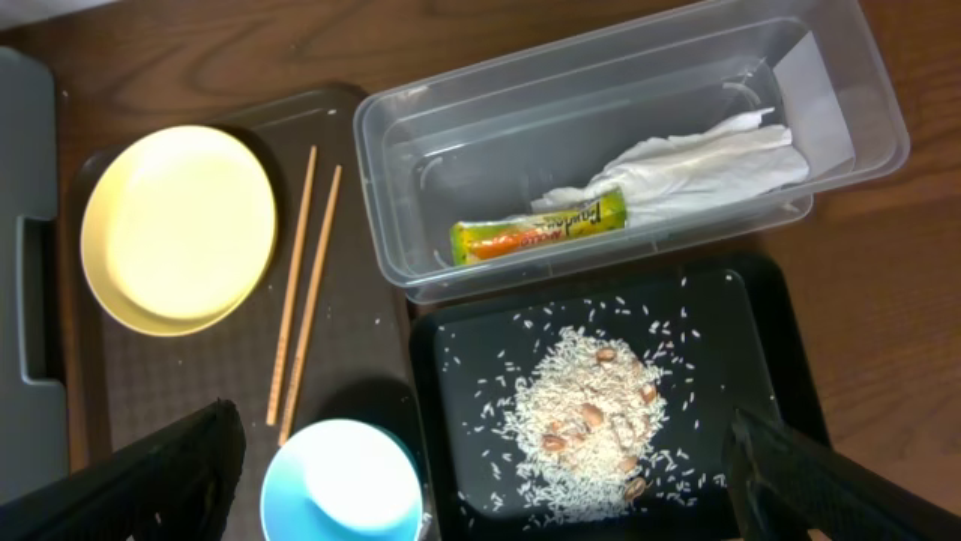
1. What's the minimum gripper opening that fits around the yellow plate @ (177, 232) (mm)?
about 186 millimetres
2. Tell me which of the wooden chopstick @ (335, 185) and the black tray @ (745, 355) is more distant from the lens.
the wooden chopstick
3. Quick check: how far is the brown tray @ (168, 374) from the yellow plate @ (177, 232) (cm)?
about 12.7 centimetres
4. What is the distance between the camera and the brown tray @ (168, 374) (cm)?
about 42.2 centimetres
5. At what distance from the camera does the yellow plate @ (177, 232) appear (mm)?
about 439 millimetres
